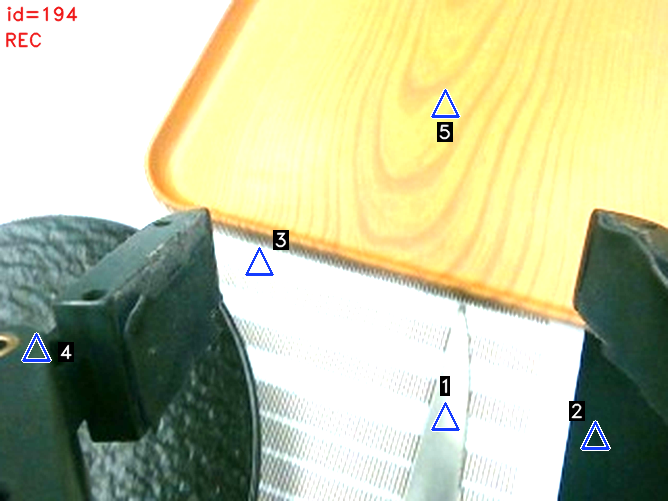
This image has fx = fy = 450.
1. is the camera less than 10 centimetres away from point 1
No
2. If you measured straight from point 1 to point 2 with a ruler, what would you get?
Straight-line distance, point 1 to point 2: 5.7 centimetres.
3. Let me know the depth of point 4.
From the viewpoint of this photo, point 4 is 6.9 centimetres away.
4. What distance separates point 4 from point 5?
A string stretched from point 4 to point 5 would measure 20.9 centimetres.
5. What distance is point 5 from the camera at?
Point 5 sits 22.9 centimetres from the camera.
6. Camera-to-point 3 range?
The range from the camera to point 3 is 21.6 centimetres.
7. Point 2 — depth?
Point 2 sits 16.5 centimetres from the camera.
